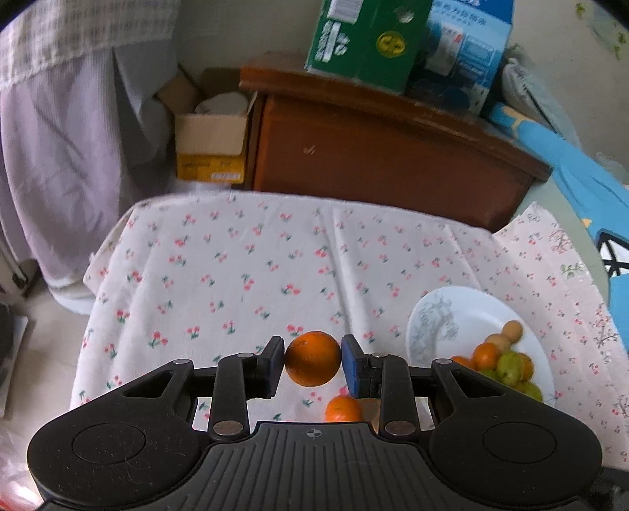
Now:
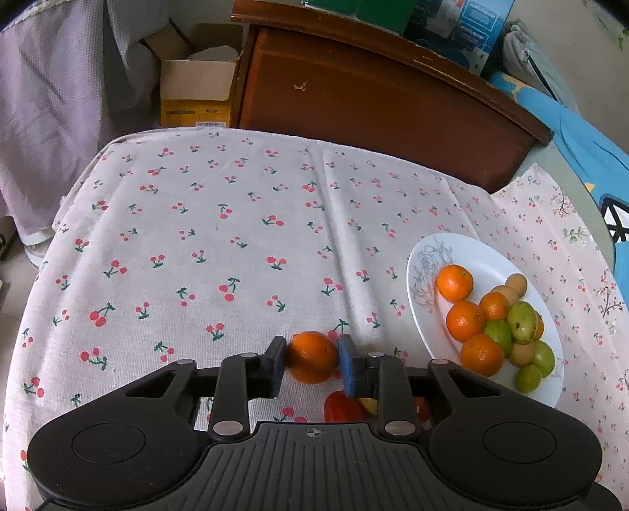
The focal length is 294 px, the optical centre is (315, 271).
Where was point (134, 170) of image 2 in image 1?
[161, 239]
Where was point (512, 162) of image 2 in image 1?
[513, 201]
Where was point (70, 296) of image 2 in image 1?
[119, 363]
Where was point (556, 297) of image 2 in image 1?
[553, 331]
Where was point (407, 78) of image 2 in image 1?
[409, 135]
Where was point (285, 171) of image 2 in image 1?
[298, 236]
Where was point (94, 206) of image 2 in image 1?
[129, 278]
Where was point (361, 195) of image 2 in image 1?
[368, 256]
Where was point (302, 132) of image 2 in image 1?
[312, 191]
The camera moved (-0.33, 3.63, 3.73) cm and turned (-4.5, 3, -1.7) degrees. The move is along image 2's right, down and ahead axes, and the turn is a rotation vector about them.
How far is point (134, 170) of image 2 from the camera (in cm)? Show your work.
In image 1: (161, 239)
Lens distortion: too large to triangulate
Depth ≈ 22.9 cm
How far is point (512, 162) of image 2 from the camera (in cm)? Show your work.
In image 1: (513, 201)
Lens distortion: too large to triangulate
Depth ≈ 37.8 cm
